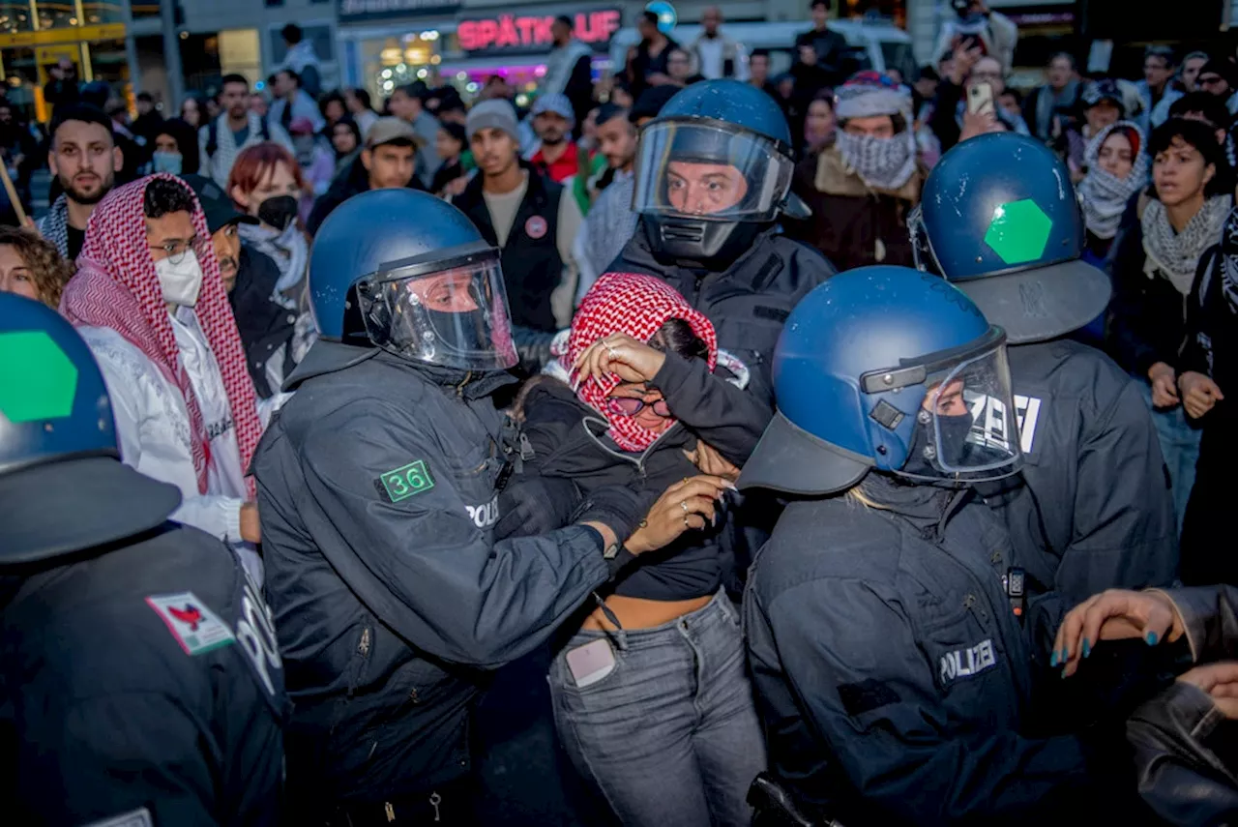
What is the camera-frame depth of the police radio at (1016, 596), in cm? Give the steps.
Opposite edges: (1013, 567), (1017, 617)
True size parallel to the image plane: about 11.2 cm
Size in the image = sqrt((1017 - 1013)^2 + (617 - 567)^2) = 50 px
Focal length: about 1010 px
Distance from the camera = focal length * true size / size in the image = 1010 * 11.2 / 50 = 226.2 cm
